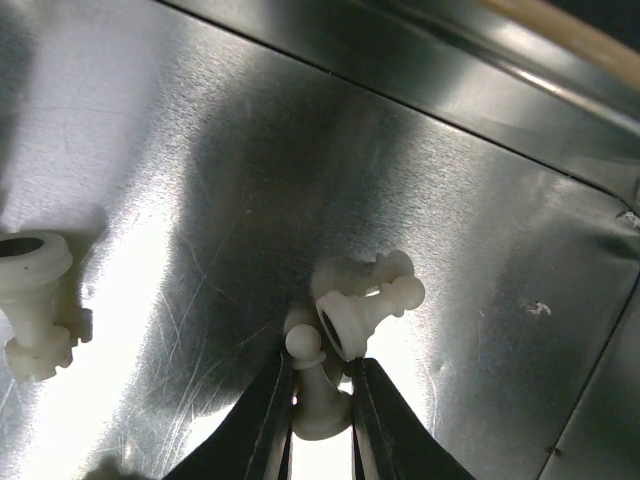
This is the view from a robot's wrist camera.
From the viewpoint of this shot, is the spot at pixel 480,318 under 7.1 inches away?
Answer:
Yes
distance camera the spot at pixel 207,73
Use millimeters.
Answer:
80 millimeters
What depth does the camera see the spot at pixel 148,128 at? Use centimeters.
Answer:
8.1 centimeters
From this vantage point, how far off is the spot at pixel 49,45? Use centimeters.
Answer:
7.6 centimeters
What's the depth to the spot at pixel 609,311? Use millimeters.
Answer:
106 millimeters
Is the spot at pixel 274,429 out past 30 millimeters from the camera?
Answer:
Yes
